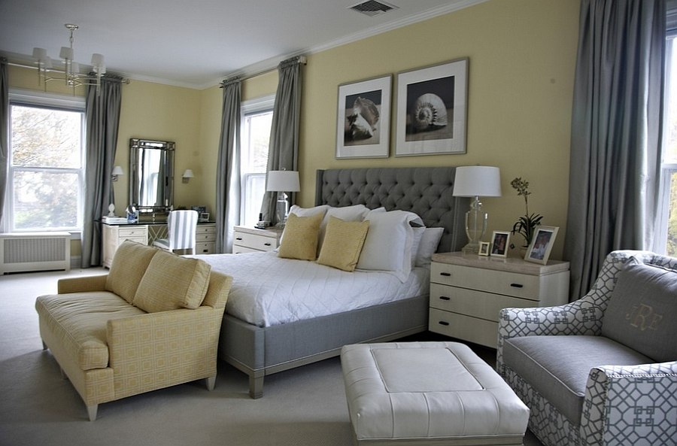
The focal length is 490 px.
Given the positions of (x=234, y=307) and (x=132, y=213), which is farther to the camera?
(x=132, y=213)

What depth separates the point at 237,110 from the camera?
654cm

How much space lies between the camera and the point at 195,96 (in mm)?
7645

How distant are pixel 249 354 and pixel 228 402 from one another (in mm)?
277

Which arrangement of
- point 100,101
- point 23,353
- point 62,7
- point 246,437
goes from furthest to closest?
point 100,101 → point 62,7 → point 23,353 → point 246,437

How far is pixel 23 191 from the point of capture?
6371 mm

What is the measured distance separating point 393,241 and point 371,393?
5.95ft

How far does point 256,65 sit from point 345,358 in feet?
16.0

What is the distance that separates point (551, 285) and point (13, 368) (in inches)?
134

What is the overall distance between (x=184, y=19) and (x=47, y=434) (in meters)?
3.70

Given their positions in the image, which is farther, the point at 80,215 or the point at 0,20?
the point at 80,215

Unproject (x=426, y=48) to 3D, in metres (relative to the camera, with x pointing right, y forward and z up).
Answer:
(0.76, 4.24, 1.51)

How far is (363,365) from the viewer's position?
210 centimetres

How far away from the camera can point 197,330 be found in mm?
2695

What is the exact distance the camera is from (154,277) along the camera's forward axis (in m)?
2.95

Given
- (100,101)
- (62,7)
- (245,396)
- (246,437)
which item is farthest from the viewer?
(100,101)

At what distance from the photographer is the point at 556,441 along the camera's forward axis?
2072 millimetres

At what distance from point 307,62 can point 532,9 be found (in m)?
2.62

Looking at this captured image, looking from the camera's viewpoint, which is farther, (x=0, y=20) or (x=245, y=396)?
(x=0, y=20)

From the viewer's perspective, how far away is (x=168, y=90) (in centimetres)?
738

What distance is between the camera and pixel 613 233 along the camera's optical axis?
3.02m

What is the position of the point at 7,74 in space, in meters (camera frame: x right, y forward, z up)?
(-4.07, 6.01, 1.82)

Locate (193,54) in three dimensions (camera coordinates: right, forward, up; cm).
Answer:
(-173, 584, 201)
